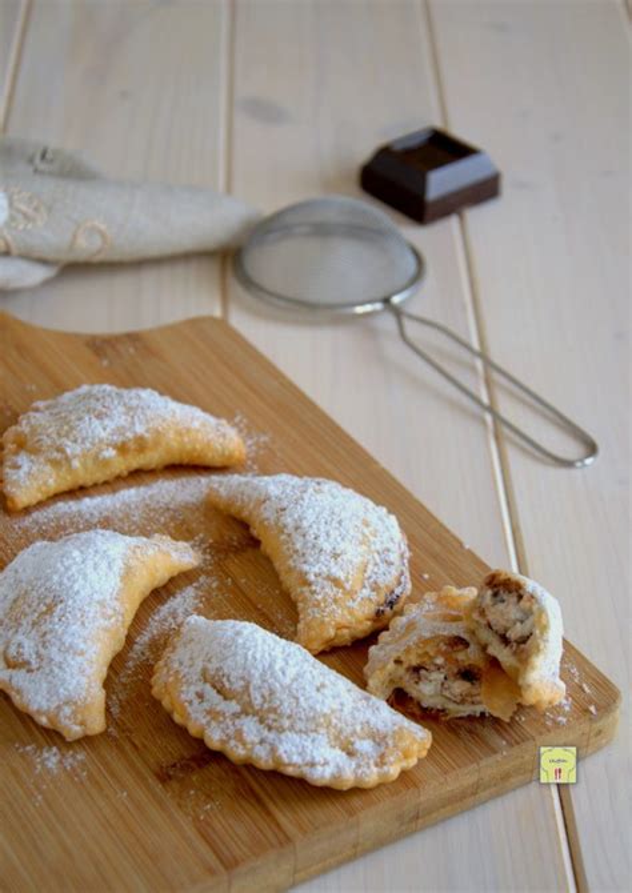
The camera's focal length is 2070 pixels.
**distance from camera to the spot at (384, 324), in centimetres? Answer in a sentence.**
The camera sees the spot at (384, 324) at a depth of 74.4cm.

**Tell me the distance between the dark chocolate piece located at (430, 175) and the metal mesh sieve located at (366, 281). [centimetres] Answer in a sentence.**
Between the dark chocolate piece located at (430, 175) and the metal mesh sieve located at (366, 281), the distance is 6.1cm.

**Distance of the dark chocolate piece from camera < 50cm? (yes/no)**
No

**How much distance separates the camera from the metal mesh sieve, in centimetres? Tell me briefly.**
The depth at the metal mesh sieve is 75.3cm.

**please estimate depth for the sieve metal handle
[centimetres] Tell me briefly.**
The sieve metal handle is at a depth of 71.8cm.

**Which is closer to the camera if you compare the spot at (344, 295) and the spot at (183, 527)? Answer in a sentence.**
Out of the spot at (344, 295) and the spot at (183, 527), closest to the camera is the spot at (183, 527).

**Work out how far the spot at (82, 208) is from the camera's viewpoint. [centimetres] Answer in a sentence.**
The camera's distance to the spot at (82, 208) comes out to 75.0cm.

